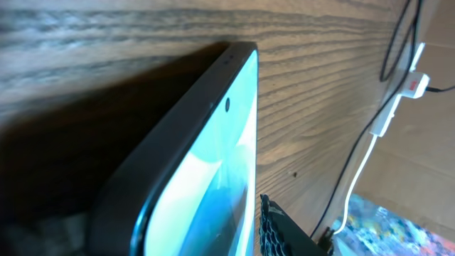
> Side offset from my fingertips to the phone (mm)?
10 mm left
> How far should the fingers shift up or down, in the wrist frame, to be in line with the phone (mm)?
36 mm up
